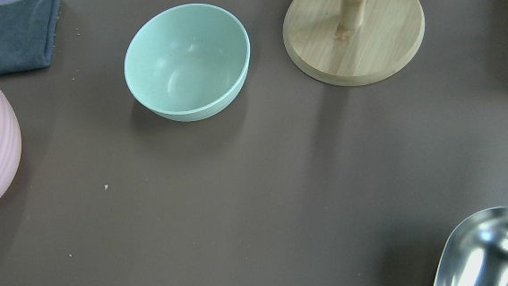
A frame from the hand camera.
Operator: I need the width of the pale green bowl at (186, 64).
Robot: 13.1 cm
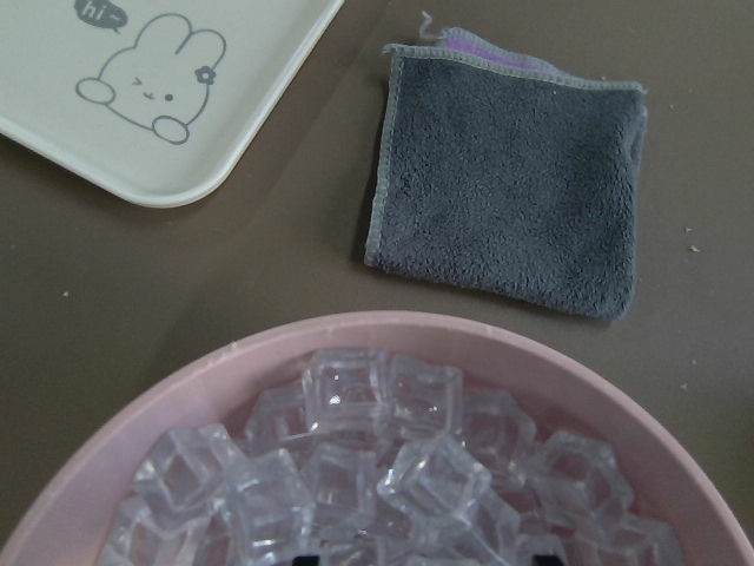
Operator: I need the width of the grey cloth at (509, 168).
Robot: 12.1 cm
